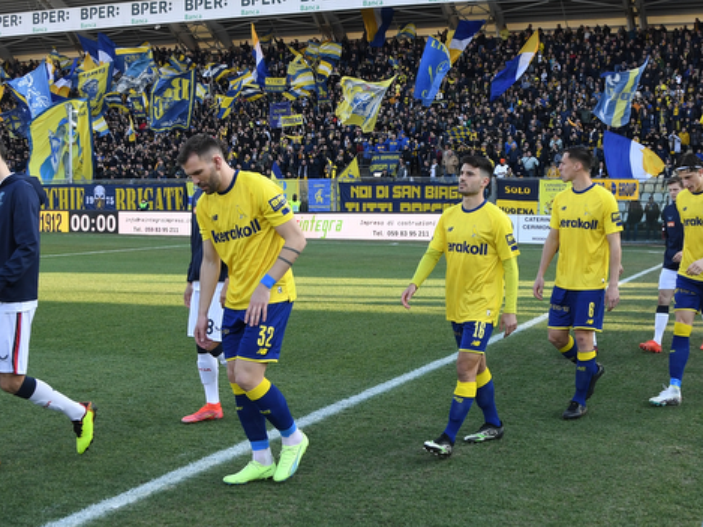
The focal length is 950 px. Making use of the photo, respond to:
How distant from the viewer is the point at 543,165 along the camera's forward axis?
3277cm

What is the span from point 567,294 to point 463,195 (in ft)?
4.11

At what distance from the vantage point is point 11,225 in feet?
18.7

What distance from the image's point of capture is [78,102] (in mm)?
35509

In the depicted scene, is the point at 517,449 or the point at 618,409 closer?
the point at 517,449

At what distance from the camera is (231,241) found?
5.40 m

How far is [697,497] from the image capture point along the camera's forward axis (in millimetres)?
4950

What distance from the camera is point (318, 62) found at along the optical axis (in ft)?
127

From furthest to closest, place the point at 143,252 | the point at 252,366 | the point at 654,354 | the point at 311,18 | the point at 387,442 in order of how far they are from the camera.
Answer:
the point at 311,18
the point at 143,252
the point at 654,354
the point at 387,442
the point at 252,366

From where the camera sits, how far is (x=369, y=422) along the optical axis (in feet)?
22.2

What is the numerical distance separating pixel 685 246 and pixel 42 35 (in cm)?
4556

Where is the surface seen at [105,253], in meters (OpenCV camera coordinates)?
(-6.30, -0.26, 24.82)

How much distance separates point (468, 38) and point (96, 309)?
24.0m

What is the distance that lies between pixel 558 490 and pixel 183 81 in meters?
33.3

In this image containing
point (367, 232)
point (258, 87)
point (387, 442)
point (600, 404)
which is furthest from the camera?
point (258, 87)

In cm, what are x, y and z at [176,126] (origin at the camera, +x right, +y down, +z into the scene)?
(-669, -527, 3671)

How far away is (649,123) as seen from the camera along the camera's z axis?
3348 cm

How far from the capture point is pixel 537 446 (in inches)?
239

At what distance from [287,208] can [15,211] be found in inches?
66.4

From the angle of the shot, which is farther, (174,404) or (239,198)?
(174,404)

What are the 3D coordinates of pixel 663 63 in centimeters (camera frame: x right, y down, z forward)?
(1239, -795, 3671)

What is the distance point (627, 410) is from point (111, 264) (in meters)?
16.2

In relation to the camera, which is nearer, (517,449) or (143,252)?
(517,449)
